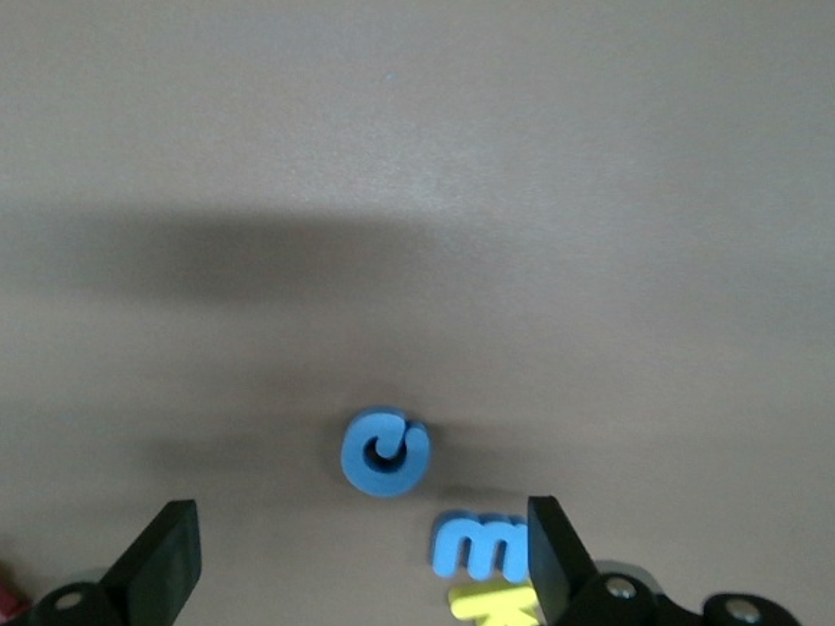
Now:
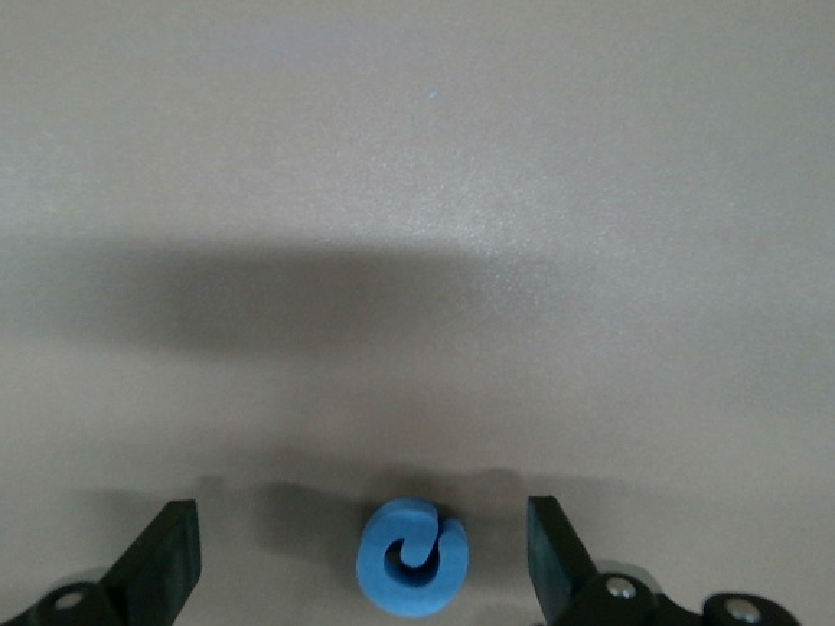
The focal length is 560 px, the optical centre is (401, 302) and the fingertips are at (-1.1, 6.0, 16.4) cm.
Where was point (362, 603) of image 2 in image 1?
[346, 488]
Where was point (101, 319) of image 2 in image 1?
[119, 273]
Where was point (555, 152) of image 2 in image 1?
[491, 122]
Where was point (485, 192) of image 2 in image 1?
[435, 157]
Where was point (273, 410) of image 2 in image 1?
[268, 345]
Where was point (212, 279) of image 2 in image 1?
[212, 235]
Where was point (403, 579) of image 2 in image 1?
[378, 468]
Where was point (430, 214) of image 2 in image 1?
[390, 176]
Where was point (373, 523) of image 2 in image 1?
[353, 424]
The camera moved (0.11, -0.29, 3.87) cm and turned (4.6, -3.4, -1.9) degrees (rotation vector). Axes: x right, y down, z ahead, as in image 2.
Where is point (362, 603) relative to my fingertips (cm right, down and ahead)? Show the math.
Match in image 1: (346, 488)
Lens distortion: small
Corrected for the turn = (346, 488) rotated by (-4.6, 3.4, 1.9) degrees = (371, 537)
Shift in y = 537 - 603 = -66 px
Pixels from centre = 537 - 302 = 235 px
Depth = (focal length * move down - pixels from centre * move ahead) / shift = (560 * (-0.29) - 235 * 3.87) / (-66) = (-162.4 - 909.45) / (-66) = -1071.85 / (-66) = 16.2 cm
Right of the camera = (x - centre x) * depth / focal length = (362 - 401) * 16.2 / 560 = -1.1 cm
Down from the camera = (y - centre y) * depth / focal length = (603 - 302) * 16.2 / 560 = 8.7 cm
From the fingertips = (right, down, depth) - fingertips = (-1.1, 8.7, 16.2) - (-1.1, 6.0, 16.4) = (0.0, 2.7, -0.2) cm
Is that point where the fingertips would close? no
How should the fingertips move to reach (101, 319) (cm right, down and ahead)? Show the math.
Match in image 1: (119, 273)
Lens distortion: small
Corrected for the turn = (119, 273) rotated by (-4.6, 3.4, 1.9) degrees = (160, 310)
Shift in x = 160 - 101 = 59 px
Pixels from centre = 160 - 401 = -241 px
Depth = (focal length * move right - pixels from centre * move ahead) / shift = (560 * 0.11 - (-241) * 3.87) / 59 = (61.6 - (-932.67)) / 59 = 994.27 / 59 = 16.9 cm
Right of the camera = (x - centre x) * depth / focal length = (101 - 401) * 16.9 / 560 = -9.1 cm
Down from the camera = (y - centre y) * depth / focal length = (319 - 302) * 16.9 / 560 = 0.5 cm
From the fingertips = (right, down, depth) - fingertips = (-9.1, 0.5, 16.9) - (-1.1, 6.0, 16.4) = (-8.0, -5.5, 0.5) cm
Is that point where the fingertips would close? no
